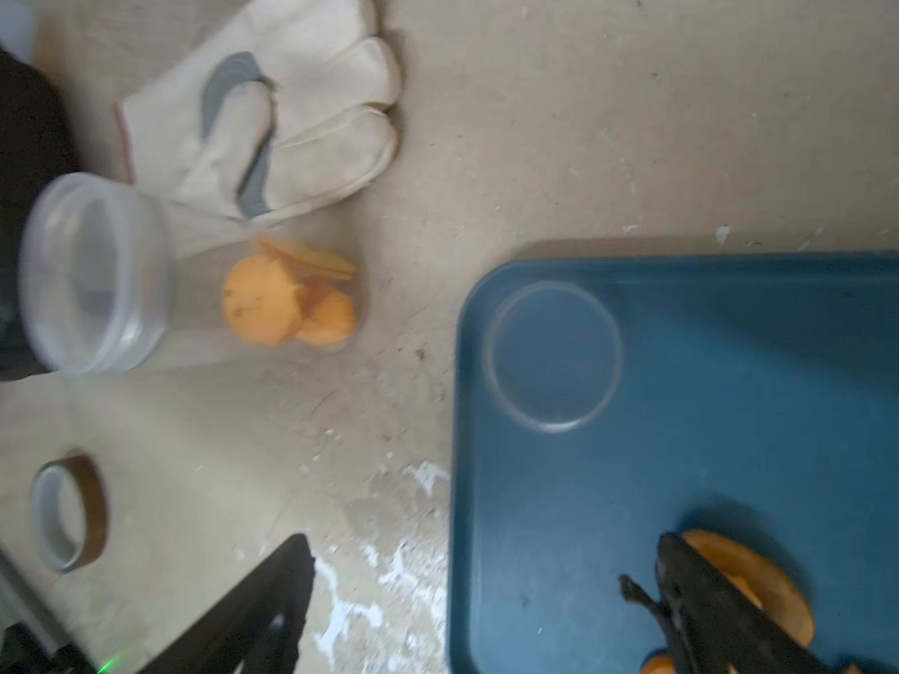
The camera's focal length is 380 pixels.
Seen from the wrist camera, should the robot steer its gripper left or right to approach the white glove at [281, 129]?

left

If the robot's leftward approach in the camera view was meant to end in line with the white glove at [281, 129], which error did it make, stopped short or overshot?

stopped short

